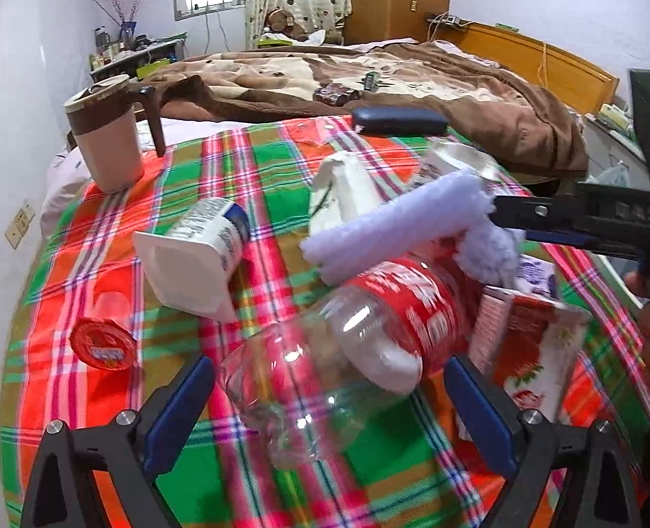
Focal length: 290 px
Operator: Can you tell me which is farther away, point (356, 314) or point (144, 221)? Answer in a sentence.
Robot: Between point (356, 314) and point (144, 221), the greater distance from the camera belongs to point (144, 221).
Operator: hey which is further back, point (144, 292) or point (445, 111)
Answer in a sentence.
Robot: Of point (144, 292) and point (445, 111), the more remote from the camera is point (445, 111).
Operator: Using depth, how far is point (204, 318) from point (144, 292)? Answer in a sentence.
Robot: The distance separating point (204, 318) and point (144, 292) is roughly 0.058 m.
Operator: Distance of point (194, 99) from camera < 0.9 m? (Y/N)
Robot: Y.
